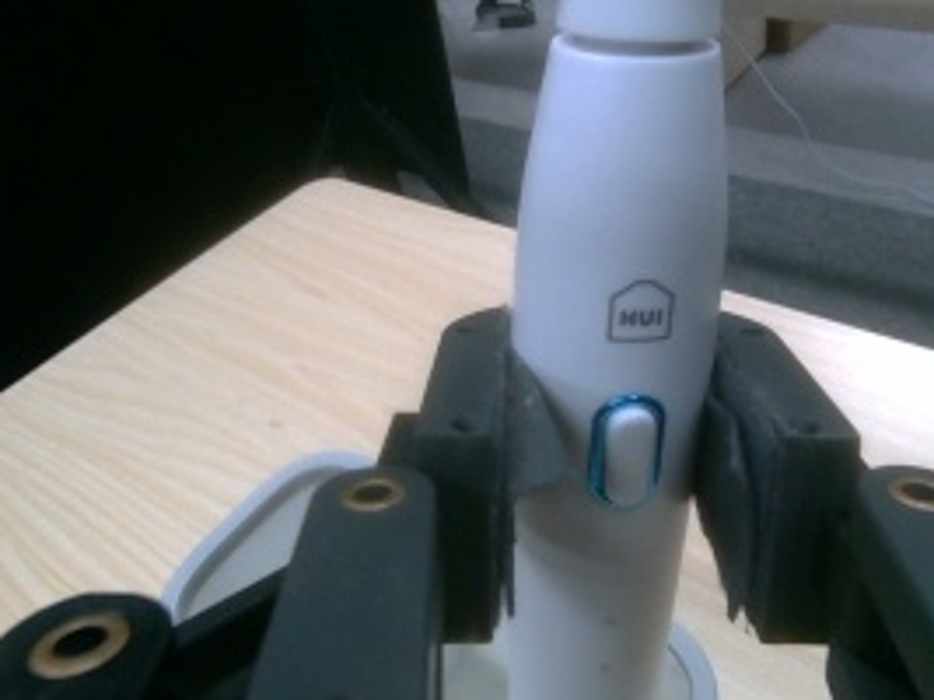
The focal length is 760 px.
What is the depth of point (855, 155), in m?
1.672
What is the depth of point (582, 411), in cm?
8.9
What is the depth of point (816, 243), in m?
1.496
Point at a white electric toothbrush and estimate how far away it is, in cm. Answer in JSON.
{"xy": [620, 229], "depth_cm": 8.1}
